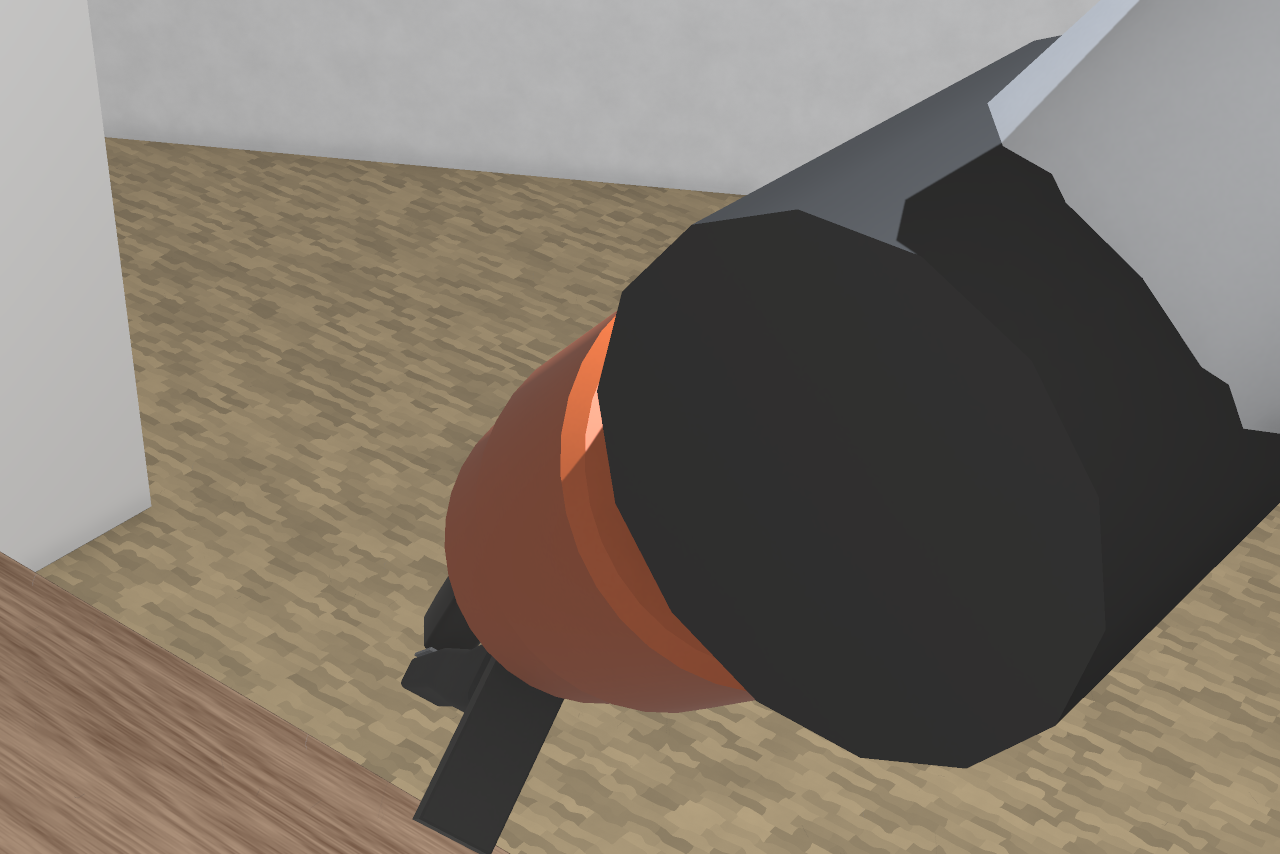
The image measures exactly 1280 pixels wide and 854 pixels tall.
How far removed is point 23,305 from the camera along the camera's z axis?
214.0cm

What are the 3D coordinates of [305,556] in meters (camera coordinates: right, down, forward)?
(-0.387, 0.150, 2.333)

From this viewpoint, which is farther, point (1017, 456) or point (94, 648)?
point (94, 648)

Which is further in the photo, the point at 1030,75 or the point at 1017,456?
the point at 1030,75

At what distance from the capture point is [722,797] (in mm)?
2009

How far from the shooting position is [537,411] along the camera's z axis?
332 millimetres

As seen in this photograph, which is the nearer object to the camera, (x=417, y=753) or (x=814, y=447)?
(x=814, y=447)

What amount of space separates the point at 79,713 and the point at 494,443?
2.160ft

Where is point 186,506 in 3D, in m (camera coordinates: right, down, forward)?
(-0.542, 0.095, 2.412)

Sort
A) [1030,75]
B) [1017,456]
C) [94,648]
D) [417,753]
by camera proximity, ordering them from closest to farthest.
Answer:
1. [1017,456]
2. [1030,75]
3. [94,648]
4. [417,753]

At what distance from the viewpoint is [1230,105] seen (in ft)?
0.711

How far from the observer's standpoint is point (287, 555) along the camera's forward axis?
2.334 m

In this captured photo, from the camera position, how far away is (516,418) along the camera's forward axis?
0.346 metres

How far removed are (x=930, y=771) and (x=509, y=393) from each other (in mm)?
856

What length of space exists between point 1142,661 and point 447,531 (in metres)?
1.926

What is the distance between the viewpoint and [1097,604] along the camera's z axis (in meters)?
0.214

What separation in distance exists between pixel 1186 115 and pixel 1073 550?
4.9 cm

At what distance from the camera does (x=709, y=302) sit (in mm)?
233

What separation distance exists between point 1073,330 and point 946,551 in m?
0.029

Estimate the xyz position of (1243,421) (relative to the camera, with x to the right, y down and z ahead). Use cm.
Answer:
(7.0, -0.1, 23.3)

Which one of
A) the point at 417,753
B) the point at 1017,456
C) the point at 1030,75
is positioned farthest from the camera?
the point at 417,753

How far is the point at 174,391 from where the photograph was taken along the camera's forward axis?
263.2 cm

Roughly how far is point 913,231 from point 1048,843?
6.034 ft
